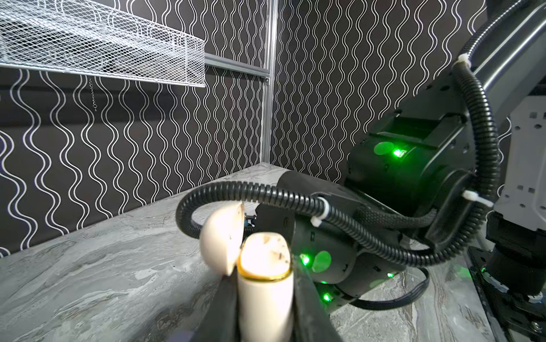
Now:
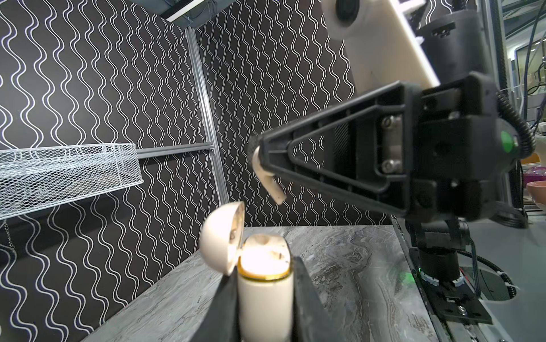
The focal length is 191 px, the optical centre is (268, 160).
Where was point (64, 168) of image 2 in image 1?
[136, 46]
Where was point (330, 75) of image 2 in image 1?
[448, 15]
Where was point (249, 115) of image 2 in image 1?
[320, 48]
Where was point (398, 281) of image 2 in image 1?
[451, 271]
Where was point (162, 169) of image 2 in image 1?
[218, 82]
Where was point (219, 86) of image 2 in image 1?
[293, 4]
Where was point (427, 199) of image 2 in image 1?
moved
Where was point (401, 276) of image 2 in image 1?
[456, 268]
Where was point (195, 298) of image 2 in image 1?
hidden
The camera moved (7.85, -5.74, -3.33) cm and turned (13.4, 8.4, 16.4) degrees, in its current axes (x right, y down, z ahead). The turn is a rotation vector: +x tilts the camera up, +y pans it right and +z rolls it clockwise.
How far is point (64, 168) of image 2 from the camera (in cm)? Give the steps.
Same point in image 1: (136, 46)
Lens distortion: small, but non-square pixels can throw off triangulation
Depth ≈ 45.0 cm
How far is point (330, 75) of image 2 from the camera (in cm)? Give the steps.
Same point in image 1: (448, 15)
Lens distortion: small, but non-square pixels can throw off triangulation
Depth ≈ 70.3 cm
